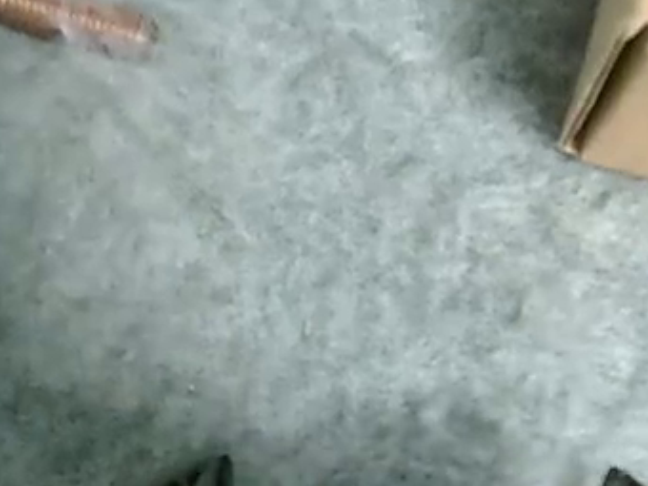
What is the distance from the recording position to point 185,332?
0.14m

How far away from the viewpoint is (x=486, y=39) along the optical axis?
159 millimetres

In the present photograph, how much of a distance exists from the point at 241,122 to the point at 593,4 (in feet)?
0.22

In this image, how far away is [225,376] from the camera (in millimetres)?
140

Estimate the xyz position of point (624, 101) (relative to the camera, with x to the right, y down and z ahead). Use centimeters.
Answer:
(4.3, -2.0, 12.8)

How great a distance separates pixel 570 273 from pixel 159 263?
0.07 meters

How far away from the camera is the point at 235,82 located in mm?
157

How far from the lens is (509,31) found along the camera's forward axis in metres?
0.16

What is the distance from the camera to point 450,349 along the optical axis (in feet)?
0.46

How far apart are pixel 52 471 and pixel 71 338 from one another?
2.2cm

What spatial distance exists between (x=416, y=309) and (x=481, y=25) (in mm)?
54

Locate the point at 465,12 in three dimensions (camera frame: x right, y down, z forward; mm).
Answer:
(25, -41, 161)

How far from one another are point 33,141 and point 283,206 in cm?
4.6

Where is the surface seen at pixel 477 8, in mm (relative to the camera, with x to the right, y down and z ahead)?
(28, -42, 161)

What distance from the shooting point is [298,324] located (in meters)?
0.14

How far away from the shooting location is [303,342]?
0.465 ft

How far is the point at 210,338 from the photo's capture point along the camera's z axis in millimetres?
142
